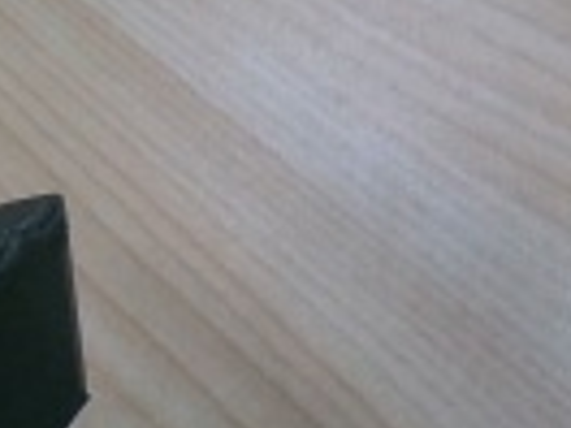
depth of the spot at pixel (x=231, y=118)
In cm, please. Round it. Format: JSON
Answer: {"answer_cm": 14}
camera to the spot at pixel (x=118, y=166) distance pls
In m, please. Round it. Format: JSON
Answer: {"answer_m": 0.14}
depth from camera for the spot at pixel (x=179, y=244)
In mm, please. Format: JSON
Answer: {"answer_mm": 134}
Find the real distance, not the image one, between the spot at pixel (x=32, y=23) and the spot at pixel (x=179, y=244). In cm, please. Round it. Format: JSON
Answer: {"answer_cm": 5}
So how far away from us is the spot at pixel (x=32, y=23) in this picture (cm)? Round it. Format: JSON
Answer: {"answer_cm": 16}
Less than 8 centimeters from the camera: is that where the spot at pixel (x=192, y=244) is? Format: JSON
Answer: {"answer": false}
